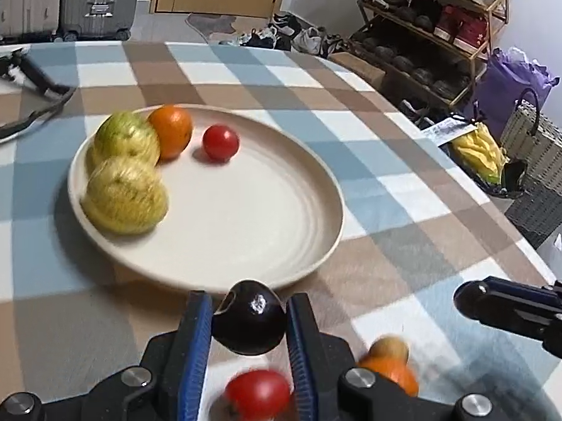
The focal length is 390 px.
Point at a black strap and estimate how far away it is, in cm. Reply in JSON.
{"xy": [1, 98], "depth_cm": 33.0}
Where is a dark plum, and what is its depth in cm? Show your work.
Pixel: (250, 325)
Opposite edges: (229, 350), (272, 291)
Apparent size = √((272 - 229)² + (350 - 291)²) = 73 px
Actual size ≈ 2.5 cm
Distance = focal length × actual size / apparent size = 390 × 2.5 / 73 = 13.4 cm
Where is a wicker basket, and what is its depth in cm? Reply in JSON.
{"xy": [548, 160], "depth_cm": 83.1}
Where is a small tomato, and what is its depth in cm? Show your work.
Pixel: (221, 141)
Opposite edges: (205, 157), (233, 129)
Apparent size = √((233 - 205)² + (157 - 129)²) = 40 px
Actual size ≈ 3.2 cm
Distance = focal length × actual size / apparent size = 390 × 3.2 / 40 = 31.2 cm
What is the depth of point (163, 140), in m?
0.29
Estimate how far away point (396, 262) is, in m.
0.29
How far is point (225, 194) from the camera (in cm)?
29.7
